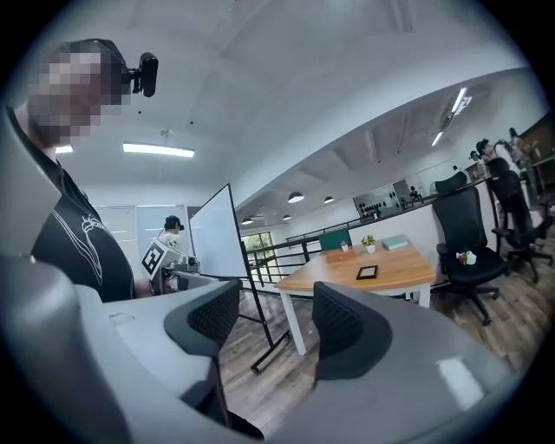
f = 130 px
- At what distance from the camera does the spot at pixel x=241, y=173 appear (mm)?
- about 3096 mm
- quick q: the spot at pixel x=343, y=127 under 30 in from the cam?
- no
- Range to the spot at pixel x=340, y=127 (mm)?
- about 1450 mm
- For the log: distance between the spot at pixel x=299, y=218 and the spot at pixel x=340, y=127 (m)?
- about 6.167 m
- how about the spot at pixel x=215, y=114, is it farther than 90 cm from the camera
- yes
